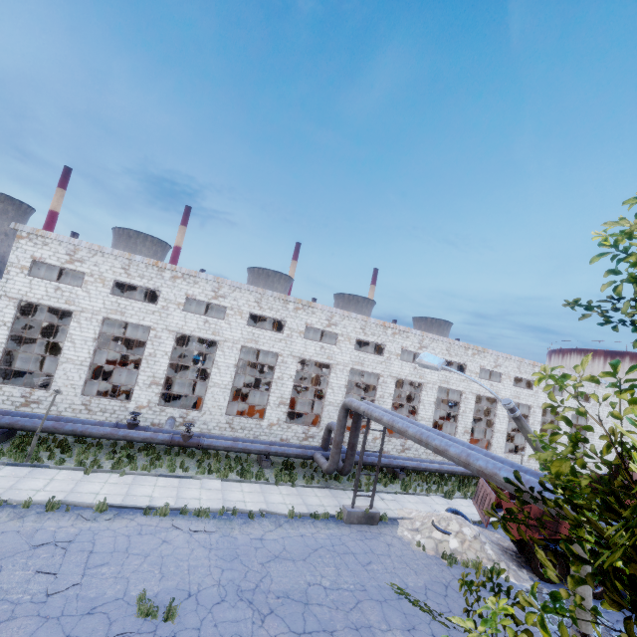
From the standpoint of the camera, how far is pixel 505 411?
31547 mm

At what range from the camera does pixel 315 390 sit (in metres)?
43.5

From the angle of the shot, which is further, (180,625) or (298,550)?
(298,550)

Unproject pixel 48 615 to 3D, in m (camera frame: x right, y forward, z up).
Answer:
(-6.38, 7.52, -7.01)

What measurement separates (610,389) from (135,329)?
5579cm

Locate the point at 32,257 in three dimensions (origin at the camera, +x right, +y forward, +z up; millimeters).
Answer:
(-17604, 19594, 3766)

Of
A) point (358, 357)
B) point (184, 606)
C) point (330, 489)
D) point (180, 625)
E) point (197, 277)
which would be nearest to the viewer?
point (180, 625)

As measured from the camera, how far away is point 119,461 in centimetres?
1562

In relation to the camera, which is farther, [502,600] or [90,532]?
[90,532]

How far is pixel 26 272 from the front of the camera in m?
19.5

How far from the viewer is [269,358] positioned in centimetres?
6172

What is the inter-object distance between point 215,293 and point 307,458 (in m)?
13.0

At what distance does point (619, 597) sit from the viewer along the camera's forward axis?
196cm

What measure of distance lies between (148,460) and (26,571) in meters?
8.61

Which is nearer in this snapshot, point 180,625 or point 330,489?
point 180,625

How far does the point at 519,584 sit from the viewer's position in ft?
42.0

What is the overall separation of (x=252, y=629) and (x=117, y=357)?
182ft

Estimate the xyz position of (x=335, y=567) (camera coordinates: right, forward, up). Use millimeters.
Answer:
(626, 11453, -8966)

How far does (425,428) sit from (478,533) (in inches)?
260

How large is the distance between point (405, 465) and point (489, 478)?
15.0 meters

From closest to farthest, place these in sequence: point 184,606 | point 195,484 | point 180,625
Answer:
point 180,625, point 184,606, point 195,484

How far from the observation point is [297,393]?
128 ft

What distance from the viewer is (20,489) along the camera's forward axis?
12.2 m
